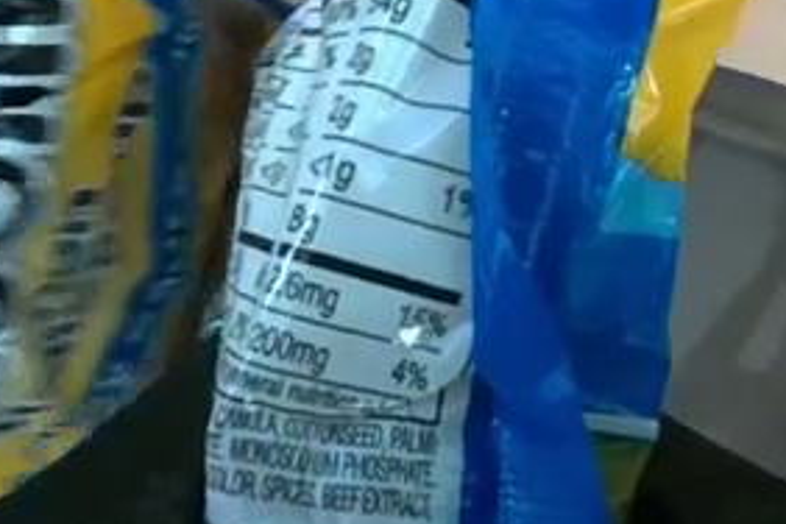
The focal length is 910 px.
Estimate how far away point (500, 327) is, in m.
0.066
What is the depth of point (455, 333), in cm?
6.8
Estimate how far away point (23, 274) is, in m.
0.115
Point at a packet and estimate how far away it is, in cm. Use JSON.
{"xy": [483, 68], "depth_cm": 6.8}
